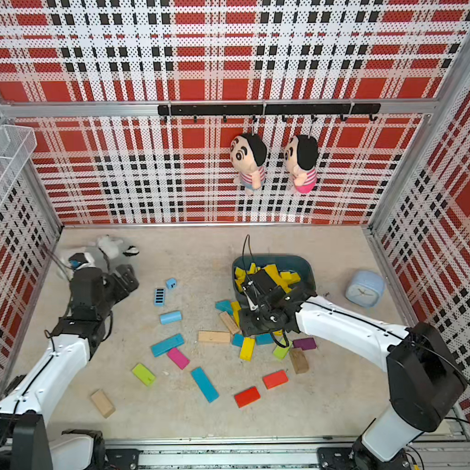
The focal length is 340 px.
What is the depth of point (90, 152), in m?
1.047
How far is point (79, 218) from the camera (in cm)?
125.6
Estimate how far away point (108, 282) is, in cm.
76.7
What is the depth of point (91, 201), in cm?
120.6
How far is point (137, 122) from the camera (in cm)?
96.9
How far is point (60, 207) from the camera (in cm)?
120.9
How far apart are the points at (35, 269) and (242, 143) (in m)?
0.798
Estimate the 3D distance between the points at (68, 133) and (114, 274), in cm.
50.1
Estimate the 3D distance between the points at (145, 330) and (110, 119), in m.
0.615
